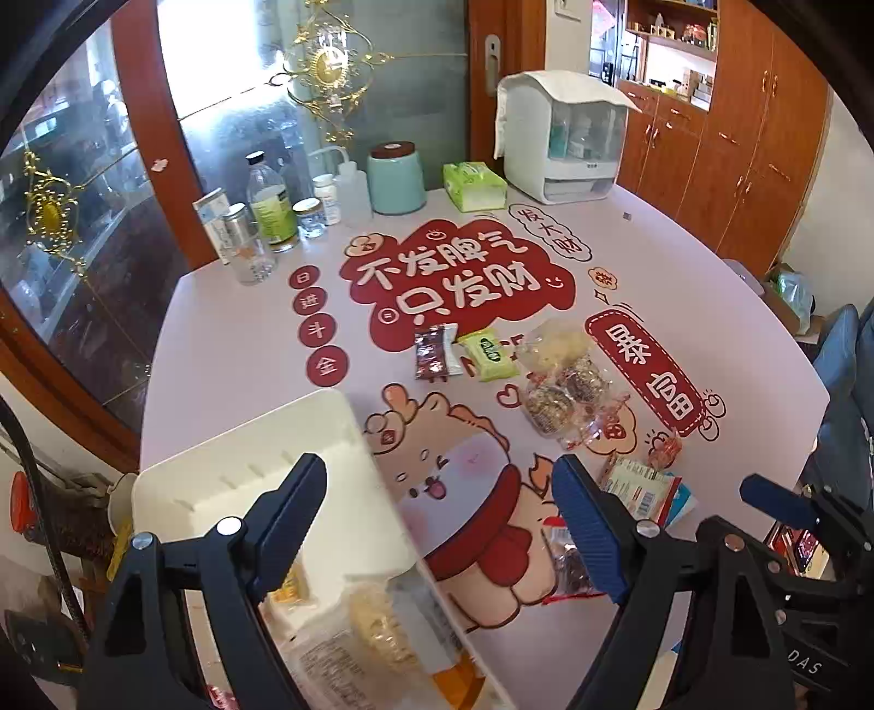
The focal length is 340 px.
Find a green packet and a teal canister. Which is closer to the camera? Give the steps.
Green packet: pixel (489, 355), depth ≈ 37.3 cm
Teal canister: pixel (396, 178), depth ≈ 54.6 cm
Depths: 37.3 < 54.6
Answer: green packet
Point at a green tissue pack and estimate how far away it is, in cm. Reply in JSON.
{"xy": [473, 186], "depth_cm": 56.7}
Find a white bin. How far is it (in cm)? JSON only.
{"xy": [263, 454], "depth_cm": 28.3}
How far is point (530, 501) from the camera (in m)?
0.290
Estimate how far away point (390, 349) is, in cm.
40.5
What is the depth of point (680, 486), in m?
0.265
